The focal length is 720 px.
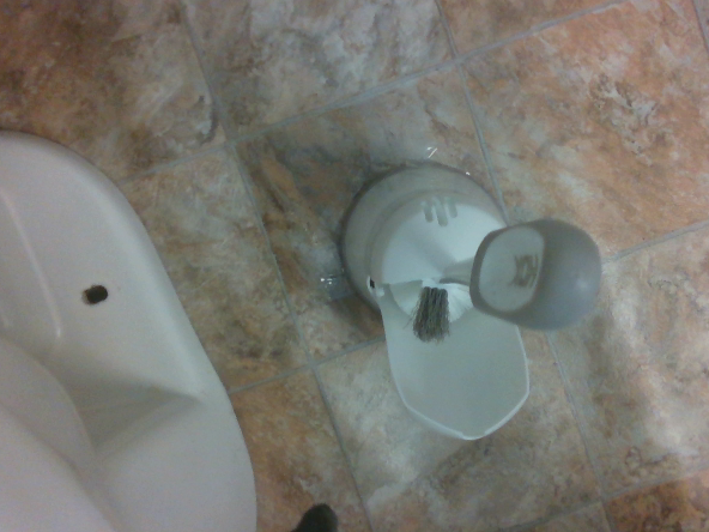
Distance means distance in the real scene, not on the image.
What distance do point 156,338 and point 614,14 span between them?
456 millimetres

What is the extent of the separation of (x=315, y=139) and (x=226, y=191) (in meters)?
0.09

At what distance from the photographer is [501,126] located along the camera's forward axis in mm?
598

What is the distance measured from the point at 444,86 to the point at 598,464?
0.35 meters

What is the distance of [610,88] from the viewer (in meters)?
0.59

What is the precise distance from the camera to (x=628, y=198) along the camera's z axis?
1.979 feet

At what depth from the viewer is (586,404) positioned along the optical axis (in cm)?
62.3

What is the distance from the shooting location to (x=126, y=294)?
59.6 centimetres

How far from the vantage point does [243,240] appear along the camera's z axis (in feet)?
2.01

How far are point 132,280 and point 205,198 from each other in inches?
3.52

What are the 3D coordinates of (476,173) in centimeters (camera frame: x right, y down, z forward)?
(10.1, -7.7, 60.3)

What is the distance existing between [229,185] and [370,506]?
302 millimetres

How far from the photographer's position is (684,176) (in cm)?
60.1

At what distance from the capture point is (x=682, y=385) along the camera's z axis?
620 mm

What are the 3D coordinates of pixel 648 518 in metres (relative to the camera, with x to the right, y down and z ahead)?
(0.255, 0.219, 0.634)

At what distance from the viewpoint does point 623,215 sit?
60.5 centimetres

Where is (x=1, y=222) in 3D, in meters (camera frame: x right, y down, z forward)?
(-0.282, -0.035, 0.591)

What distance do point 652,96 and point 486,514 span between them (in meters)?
0.38
